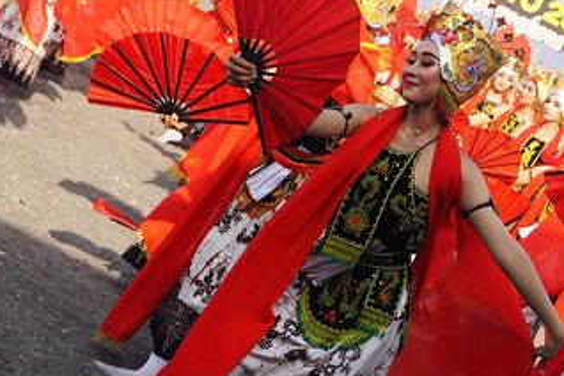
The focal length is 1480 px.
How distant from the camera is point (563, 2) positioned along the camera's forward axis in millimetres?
45072

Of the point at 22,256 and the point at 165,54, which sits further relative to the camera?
the point at 22,256

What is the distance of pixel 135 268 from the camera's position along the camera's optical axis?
822cm

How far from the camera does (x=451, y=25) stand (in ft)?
15.7

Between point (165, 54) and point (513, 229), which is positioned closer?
point (165, 54)

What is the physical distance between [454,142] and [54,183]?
5580 millimetres

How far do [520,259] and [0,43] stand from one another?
7683 millimetres

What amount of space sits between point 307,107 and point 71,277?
329 cm

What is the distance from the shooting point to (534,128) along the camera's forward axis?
11.6m

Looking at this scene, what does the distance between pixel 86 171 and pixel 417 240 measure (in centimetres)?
663

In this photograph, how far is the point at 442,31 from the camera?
4.78 metres

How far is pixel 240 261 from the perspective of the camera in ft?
15.6

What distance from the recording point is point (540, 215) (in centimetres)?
1067

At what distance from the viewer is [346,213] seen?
4.76 metres

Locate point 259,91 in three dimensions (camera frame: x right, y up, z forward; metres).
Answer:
(-0.07, 0.30, 4.67)

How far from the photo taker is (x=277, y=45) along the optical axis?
15.2 feet

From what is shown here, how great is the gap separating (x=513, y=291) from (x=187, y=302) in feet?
5.42

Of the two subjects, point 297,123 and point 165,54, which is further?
point 165,54

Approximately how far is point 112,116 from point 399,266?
10.3 m

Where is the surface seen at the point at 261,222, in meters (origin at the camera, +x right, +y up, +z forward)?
(-0.08, -0.14, 6.14)

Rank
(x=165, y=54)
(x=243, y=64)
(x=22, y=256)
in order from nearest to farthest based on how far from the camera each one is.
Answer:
(x=243, y=64) < (x=165, y=54) < (x=22, y=256)

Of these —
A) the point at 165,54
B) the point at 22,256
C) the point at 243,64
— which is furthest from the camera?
the point at 22,256

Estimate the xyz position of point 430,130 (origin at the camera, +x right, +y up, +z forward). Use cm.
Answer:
(48, 19, 481)
